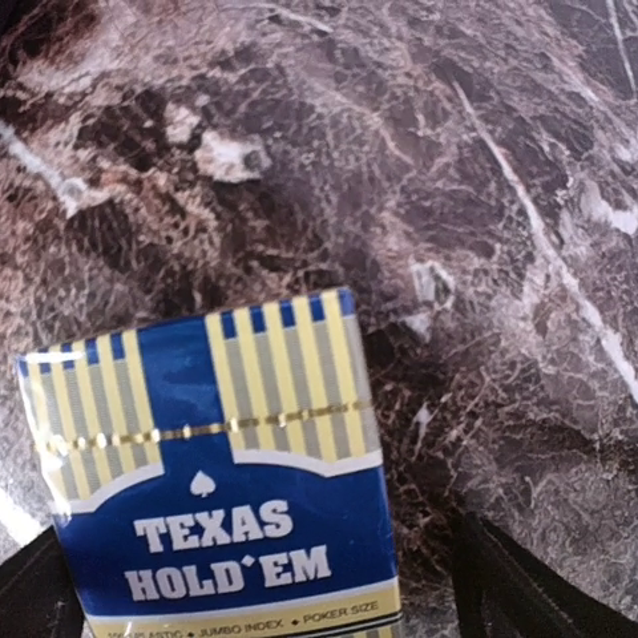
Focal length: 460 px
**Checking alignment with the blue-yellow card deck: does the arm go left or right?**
Left.

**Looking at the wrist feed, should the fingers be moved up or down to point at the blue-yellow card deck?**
Up.

